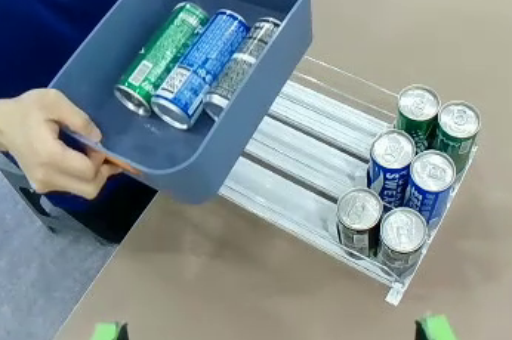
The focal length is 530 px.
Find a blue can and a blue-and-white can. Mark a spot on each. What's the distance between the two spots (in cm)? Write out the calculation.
Blue can: at (178, 99), depth: about 54.9 cm
Blue-and-white can: at (431, 167), depth: about 57.8 cm
Difference across the image: about 28.4 cm
Depth difference = 57.8 - 54.9 = 2.9 cm
Total distance = sqrt(difference across the image^2 + depth difference^2) = sqrt(28.4^2 + 2.9^2) = 28.5 cm
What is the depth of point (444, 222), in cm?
69.4
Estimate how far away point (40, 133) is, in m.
0.483
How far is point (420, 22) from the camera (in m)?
0.854
